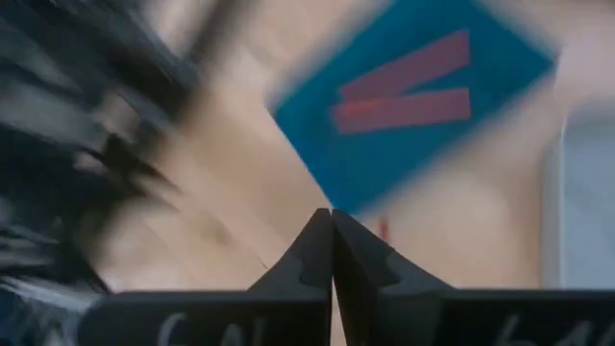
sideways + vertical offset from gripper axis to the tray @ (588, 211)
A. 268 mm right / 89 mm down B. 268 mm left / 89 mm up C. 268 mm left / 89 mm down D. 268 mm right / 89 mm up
A.
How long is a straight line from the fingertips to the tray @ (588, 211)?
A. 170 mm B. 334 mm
B.
